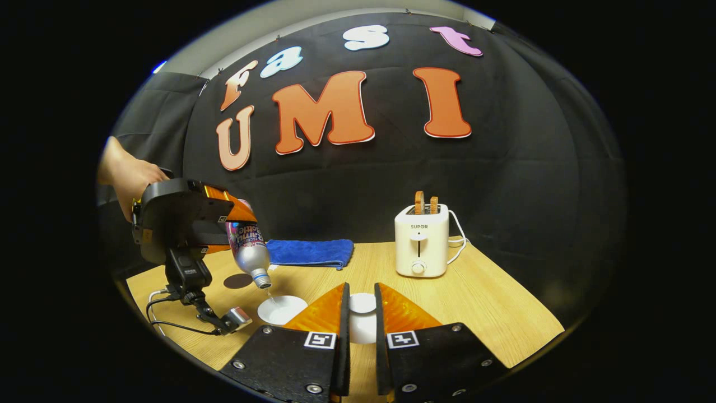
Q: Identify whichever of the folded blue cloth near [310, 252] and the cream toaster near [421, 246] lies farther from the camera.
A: The folded blue cloth.
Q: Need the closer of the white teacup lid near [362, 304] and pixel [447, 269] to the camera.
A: The white teacup lid near [362, 304].
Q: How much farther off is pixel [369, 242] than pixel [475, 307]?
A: 16.7in.
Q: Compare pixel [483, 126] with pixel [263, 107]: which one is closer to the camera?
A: Pixel [483, 126].
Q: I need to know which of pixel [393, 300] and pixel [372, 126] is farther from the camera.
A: Pixel [372, 126].
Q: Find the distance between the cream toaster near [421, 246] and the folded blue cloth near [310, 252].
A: 14.4in.
